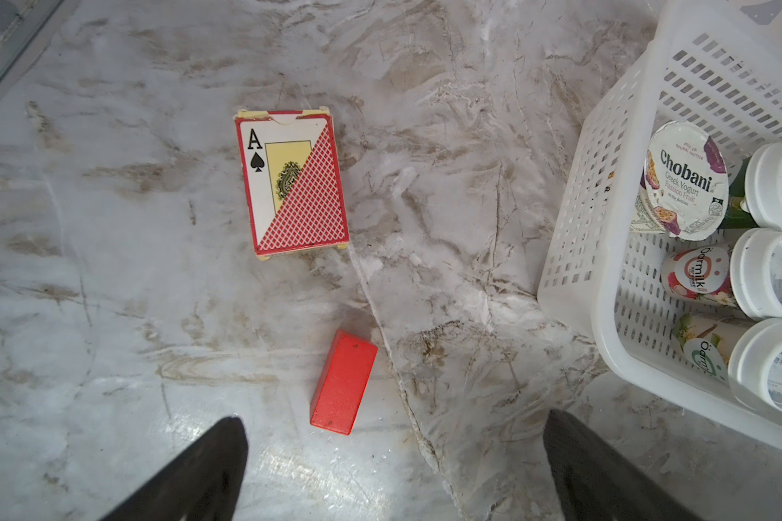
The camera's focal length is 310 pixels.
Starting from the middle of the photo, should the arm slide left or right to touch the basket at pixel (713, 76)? right
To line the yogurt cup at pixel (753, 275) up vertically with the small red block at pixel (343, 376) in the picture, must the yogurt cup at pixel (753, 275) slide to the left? yes
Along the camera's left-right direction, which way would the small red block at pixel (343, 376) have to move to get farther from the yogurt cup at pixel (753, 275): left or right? left
